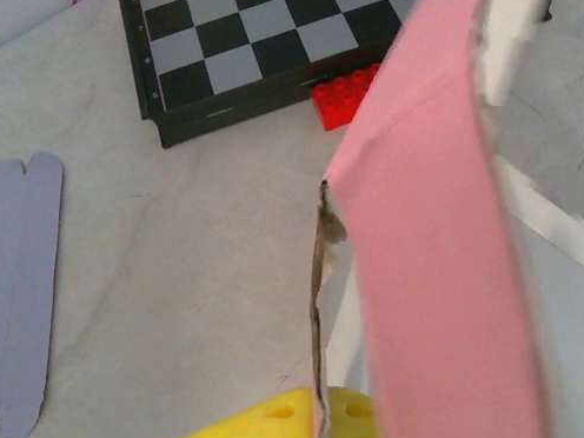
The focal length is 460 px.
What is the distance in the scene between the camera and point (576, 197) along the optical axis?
0.324 m

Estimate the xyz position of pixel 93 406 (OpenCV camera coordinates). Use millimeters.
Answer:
(-136, 129, 316)

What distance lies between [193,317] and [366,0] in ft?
0.946

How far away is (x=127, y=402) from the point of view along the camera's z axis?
0.314m

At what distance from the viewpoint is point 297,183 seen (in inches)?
14.44

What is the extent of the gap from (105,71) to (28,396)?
11.61 inches

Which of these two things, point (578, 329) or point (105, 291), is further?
point (105, 291)

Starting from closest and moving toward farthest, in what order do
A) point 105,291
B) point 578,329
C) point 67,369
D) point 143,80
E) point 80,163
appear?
point 578,329, point 67,369, point 105,291, point 143,80, point 80,163

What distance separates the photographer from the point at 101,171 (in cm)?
40.3

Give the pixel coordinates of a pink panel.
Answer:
(440, 261)

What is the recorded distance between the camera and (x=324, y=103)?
37.2 centimetres

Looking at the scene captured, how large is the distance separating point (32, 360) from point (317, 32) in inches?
12.98

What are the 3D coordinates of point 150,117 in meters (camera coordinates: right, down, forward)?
(-0.109, -0.078, 0.366)

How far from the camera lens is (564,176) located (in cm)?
33.3

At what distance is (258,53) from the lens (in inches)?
14.88

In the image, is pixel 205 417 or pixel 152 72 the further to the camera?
pixel 152 72

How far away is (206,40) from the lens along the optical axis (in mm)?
394

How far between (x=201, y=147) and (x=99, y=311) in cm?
15.3
